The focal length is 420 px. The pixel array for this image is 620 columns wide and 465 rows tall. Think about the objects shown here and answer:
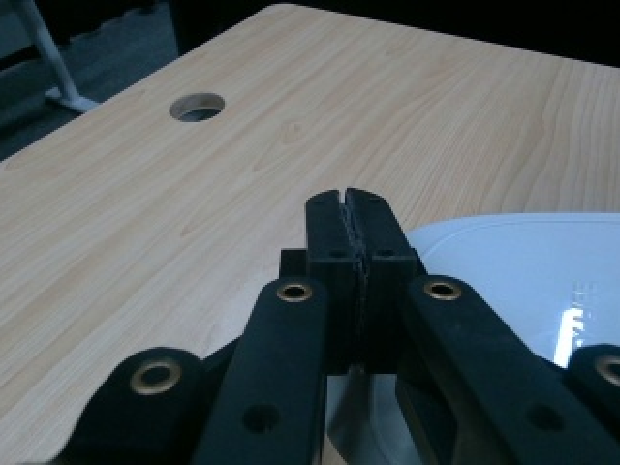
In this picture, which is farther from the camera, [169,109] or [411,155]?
[169,109]

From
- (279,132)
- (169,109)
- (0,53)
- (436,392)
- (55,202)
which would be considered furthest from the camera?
(0,53)

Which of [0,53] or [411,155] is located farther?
[0,53]

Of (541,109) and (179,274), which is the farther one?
(541,109)

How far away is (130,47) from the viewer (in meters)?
1.789

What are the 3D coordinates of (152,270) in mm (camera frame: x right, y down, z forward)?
(-96, 23, 256)

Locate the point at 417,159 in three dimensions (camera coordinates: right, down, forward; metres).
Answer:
(0.082, -0.055, 0.319)

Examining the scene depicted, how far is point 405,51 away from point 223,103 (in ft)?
0.671

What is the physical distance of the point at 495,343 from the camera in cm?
6.1

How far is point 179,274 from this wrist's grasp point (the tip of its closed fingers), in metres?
0.170

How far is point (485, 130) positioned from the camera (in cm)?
34.2

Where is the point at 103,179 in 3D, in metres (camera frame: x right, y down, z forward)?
(-0.155, -0.040, 0.317)

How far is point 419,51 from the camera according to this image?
0.443 metres

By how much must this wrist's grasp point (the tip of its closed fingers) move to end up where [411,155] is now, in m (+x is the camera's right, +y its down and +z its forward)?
(0.067, -0.061, 0.211)

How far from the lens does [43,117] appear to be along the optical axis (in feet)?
5.024

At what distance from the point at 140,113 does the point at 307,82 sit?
0.515 ft

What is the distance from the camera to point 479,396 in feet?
0.170

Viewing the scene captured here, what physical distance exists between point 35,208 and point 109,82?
4.922 ft

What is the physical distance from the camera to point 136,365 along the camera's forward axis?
0.062 meters

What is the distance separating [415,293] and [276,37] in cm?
46.8

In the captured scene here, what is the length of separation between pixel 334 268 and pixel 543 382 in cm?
4.2

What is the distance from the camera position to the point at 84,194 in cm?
30.7

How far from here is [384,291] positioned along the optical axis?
85 millimetres

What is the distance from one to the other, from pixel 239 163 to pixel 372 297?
10.04 inches

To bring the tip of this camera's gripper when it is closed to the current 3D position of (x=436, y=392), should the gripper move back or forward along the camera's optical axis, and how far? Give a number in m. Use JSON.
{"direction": "back", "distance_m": 0.040}

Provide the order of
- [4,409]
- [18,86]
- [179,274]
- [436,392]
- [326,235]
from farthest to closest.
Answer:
[18,86], [179,274], [4,409], [326,235], [436,392]

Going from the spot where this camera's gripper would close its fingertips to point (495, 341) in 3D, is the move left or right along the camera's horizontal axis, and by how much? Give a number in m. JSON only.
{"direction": "right", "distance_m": 0.016}
